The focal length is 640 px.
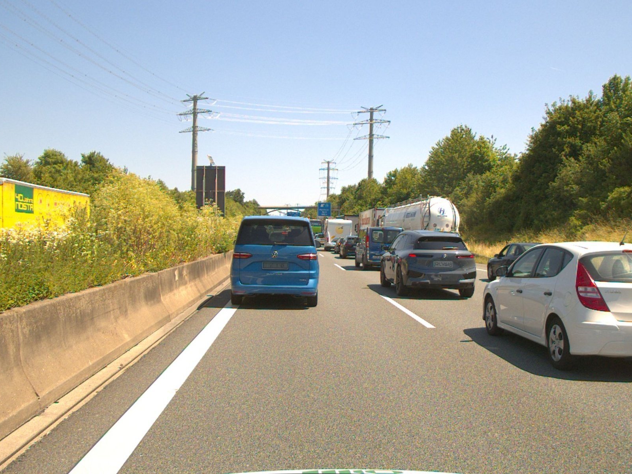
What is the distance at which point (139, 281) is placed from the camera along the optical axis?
9.96 meters

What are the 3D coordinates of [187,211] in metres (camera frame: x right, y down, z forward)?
(-3.46, -0.65, 17.19)

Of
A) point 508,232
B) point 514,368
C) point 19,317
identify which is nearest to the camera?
point 19,317

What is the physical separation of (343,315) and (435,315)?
6.01 feet

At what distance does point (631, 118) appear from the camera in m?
43.4

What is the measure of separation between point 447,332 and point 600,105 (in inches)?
1884

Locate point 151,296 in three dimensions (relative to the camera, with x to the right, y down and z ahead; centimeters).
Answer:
(-276, 94, 1069)

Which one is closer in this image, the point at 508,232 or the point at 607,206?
the point at 607,206

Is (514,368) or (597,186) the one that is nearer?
(514,368)

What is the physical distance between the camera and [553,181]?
163 feet

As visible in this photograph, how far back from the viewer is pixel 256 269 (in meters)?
13.0

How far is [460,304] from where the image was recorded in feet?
47.8

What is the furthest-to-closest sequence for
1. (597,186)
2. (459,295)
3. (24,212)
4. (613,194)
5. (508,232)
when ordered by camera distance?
(508,232), (597,186), (613,194), (24,212), (459,295)

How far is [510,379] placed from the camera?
22.8 ft

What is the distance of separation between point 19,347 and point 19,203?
96.4 ft

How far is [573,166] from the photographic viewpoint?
156ft

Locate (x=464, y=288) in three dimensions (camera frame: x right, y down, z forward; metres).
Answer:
(4.01, 1.33, 17.20)

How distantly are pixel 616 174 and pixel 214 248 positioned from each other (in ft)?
115

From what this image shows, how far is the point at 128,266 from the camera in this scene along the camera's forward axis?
10.1 m

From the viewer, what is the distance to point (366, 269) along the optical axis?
29396 mm

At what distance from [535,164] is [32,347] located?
52.5 meters

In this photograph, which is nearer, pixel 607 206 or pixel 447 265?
pixel 447 265

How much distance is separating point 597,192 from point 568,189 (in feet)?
9.36
